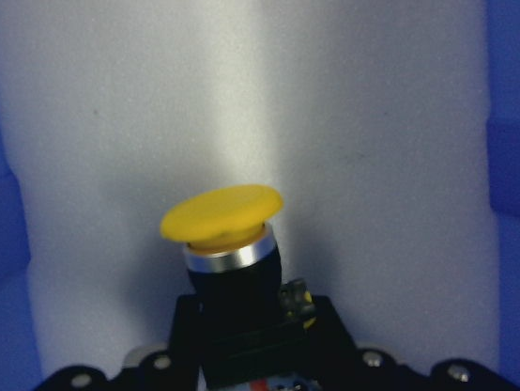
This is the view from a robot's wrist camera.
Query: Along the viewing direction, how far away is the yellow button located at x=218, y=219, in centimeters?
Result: 13.6 cm
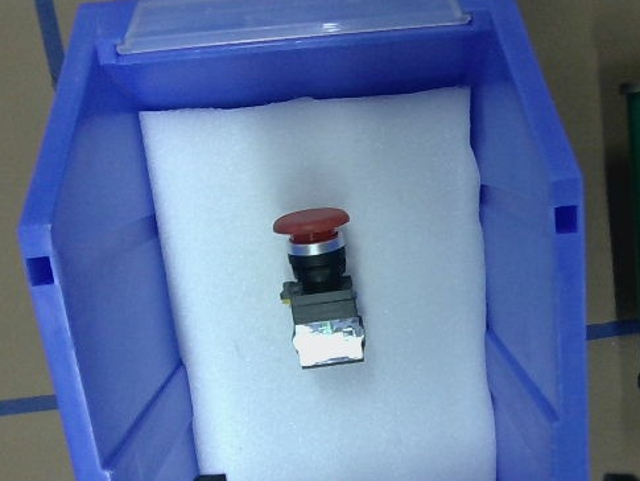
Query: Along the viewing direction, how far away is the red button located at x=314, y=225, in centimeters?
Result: 29.6 cm
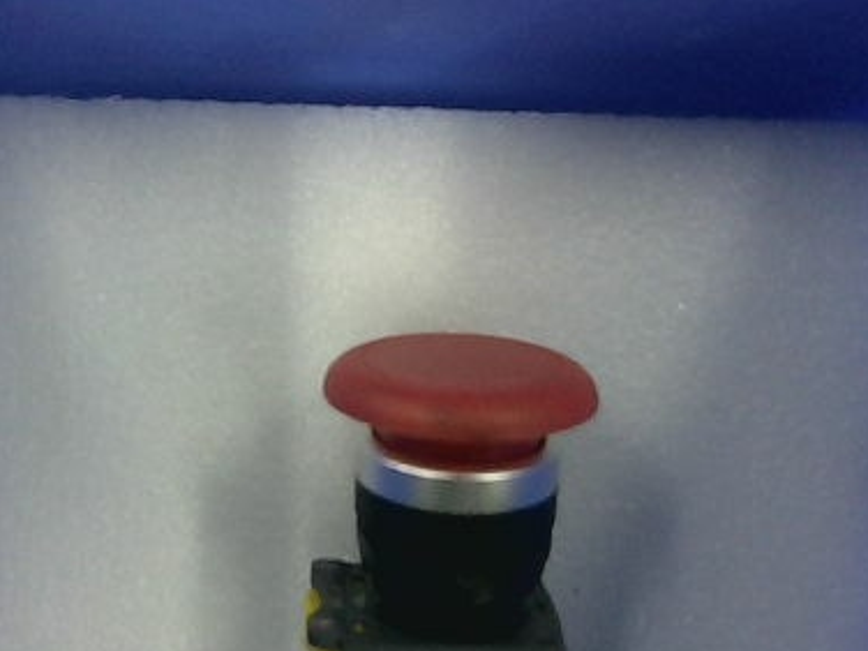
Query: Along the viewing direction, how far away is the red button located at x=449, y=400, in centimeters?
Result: 15.4 cm
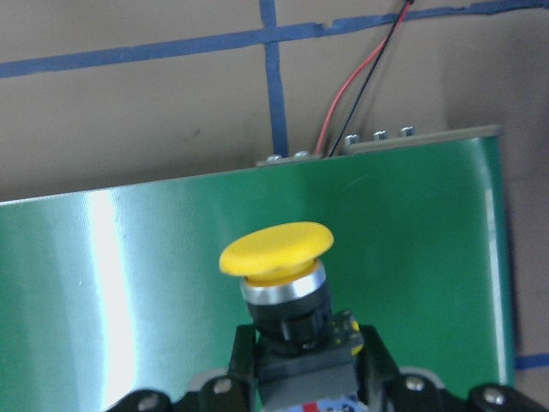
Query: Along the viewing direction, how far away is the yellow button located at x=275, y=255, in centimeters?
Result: 13.8 cm
